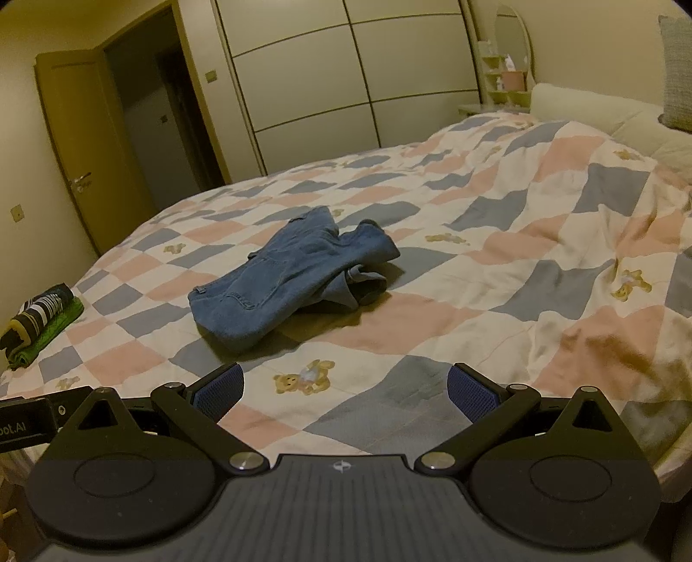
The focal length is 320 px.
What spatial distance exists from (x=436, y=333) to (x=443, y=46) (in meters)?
2.334

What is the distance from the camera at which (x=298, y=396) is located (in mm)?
339

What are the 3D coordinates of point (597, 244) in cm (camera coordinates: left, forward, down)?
(-38.4, 38.0, -7.5)

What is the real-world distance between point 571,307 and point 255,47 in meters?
2.439

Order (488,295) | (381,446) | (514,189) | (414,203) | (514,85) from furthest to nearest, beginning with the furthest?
1. (514,85)
2. (414,203)
3. (514,189)
4. (488,295)
5. (381,446)

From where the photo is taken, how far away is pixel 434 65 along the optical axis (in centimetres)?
181.1

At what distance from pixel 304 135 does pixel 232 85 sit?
0.682 m

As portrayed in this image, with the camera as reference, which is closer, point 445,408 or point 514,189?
point 445,408

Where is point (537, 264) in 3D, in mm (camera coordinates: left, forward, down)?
(-284, 420, -43)

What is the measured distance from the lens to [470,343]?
335mm

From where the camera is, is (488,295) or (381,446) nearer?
(381,446)

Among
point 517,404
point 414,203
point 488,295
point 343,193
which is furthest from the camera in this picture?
point 343,193

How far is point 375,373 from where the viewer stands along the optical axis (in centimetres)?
33.9

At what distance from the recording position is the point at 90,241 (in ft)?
5.821

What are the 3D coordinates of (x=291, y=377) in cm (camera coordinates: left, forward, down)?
(6.5, 36.7, 9.9)

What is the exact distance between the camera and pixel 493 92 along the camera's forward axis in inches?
65.77

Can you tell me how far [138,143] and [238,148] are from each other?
1.959 m

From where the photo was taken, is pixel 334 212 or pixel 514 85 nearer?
pixel 334 212

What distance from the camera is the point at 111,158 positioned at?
1860mm

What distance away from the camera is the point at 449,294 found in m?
0.429

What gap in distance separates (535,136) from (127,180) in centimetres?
272.6

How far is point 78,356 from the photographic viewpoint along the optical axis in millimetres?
500

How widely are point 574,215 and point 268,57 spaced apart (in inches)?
88.59
